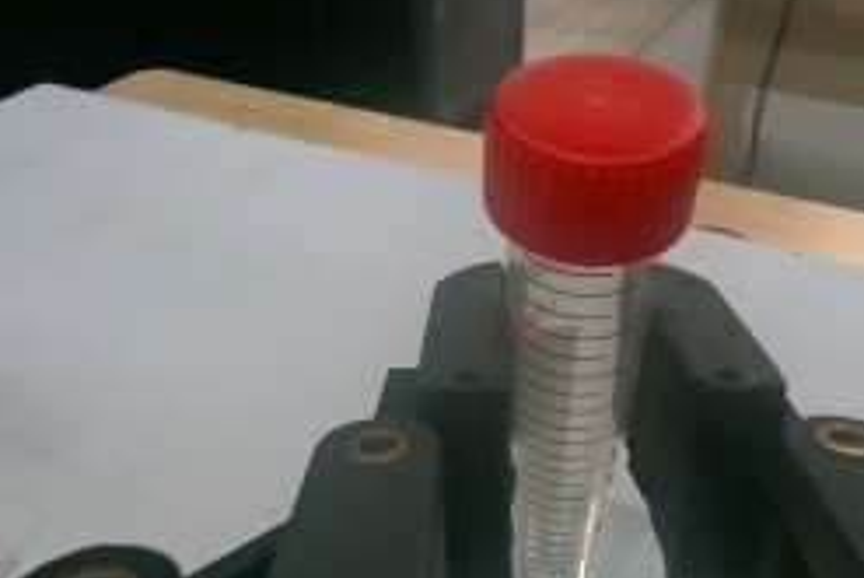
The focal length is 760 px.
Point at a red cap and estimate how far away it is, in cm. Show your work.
Location: (592, 124)
Edge pixels: (488, 153), (701, 166)
Apparent size = √((701 - 488)² + (166 - 153)²) = 213 px
Physical size ≈ 1.8 cm
Depth = focal length · physical size / apparent size = 760 · 1.8 / 213 = 6.4 cm
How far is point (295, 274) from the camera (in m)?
0.426
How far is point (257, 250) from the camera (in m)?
0.444
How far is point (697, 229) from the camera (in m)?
0.500
